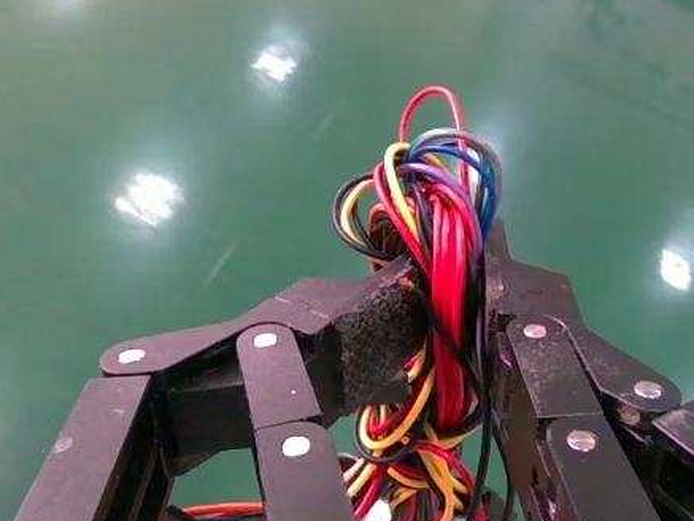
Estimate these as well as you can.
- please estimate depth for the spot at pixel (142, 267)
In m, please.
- 1.5m
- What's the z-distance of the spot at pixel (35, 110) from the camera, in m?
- 1.6m
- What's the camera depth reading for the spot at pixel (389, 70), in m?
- 2.1m
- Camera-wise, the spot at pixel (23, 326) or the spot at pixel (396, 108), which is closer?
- the spot at pixel (23, 326)
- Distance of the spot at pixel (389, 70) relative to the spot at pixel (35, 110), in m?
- 1.0m
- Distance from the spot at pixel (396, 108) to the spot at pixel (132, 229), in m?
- 0.9m
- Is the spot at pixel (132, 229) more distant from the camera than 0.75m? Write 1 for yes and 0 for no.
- 1
